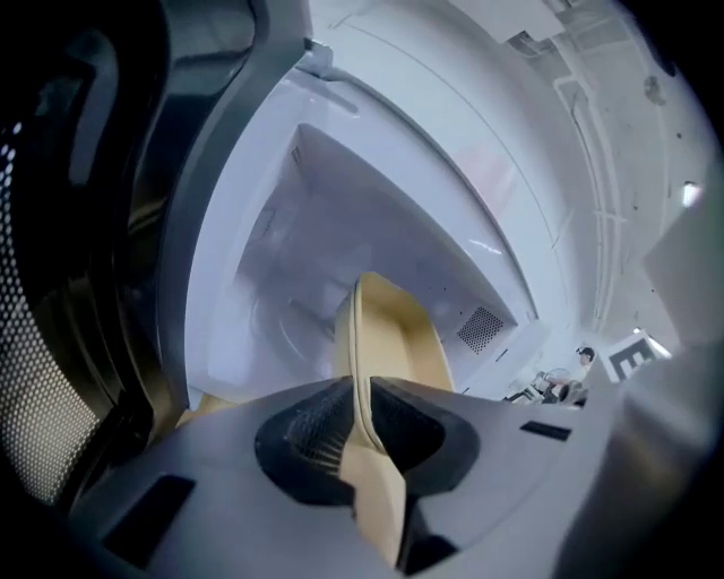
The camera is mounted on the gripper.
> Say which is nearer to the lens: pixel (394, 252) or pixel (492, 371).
Pixel (492, 371)
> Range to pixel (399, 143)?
Around 67 mm
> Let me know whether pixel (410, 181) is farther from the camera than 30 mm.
Yes
